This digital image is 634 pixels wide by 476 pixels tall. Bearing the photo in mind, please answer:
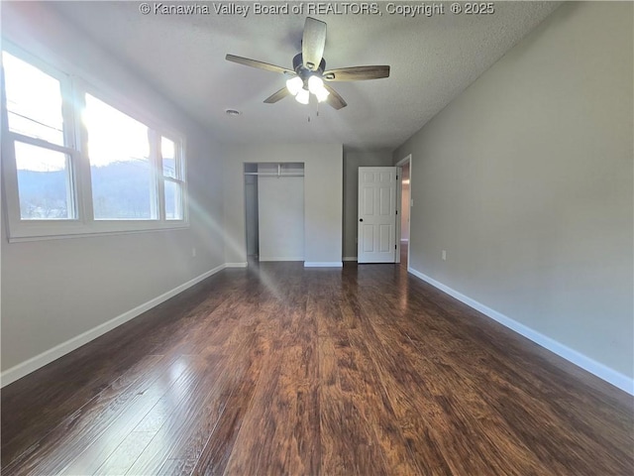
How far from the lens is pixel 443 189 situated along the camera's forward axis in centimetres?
332

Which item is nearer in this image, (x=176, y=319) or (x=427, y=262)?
(x=176, y=319)

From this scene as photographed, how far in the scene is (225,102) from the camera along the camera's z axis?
121 inches

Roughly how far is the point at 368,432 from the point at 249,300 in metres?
2.08

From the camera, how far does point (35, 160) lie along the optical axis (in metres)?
1.63

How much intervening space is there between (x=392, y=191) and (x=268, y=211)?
2744 mm

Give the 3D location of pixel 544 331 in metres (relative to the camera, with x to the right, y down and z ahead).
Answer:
(1.70, 0.70, 1.85)

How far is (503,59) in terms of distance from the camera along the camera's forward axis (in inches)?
85.6

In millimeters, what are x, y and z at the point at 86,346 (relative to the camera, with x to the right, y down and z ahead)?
(-1730, 815, 1856)

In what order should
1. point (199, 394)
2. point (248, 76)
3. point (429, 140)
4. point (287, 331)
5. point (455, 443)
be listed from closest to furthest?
point (455, 443)
point (199, 394)
point (287, 331)
point (248, 76)
point (429, 140)

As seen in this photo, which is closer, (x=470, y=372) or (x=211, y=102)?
(x=470, y=372)

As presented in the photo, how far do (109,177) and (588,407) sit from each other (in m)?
3.68

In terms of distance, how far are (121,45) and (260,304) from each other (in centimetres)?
266

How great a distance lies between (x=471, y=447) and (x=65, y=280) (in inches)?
103

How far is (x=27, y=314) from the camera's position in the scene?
1.52 metres

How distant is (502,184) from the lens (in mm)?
2260

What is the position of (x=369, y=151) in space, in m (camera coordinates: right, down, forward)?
(1.16, -1.93, 5.52)

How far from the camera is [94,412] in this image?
1.23 m

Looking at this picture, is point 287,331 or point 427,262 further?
point 427,262

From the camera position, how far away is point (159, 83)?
8.66 ft

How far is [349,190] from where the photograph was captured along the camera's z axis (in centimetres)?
574

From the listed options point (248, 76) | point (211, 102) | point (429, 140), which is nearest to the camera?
point (248, 76)

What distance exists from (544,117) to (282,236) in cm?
460
